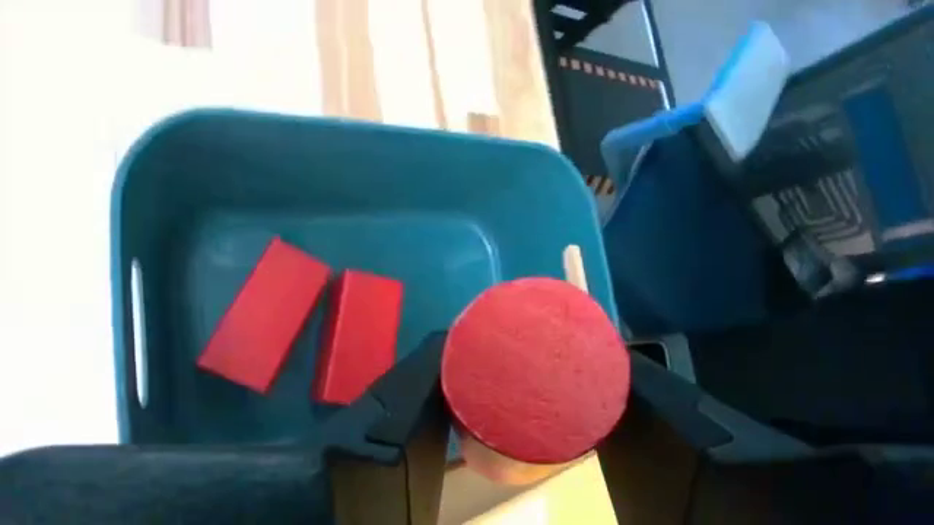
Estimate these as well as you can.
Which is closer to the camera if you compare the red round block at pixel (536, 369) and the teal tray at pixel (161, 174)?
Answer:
I'd say the red round block.
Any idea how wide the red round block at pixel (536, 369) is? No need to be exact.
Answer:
Around 3 cm, I'd say.
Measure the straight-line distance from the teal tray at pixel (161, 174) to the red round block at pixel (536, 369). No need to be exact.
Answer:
About 16 cm, straight-line.
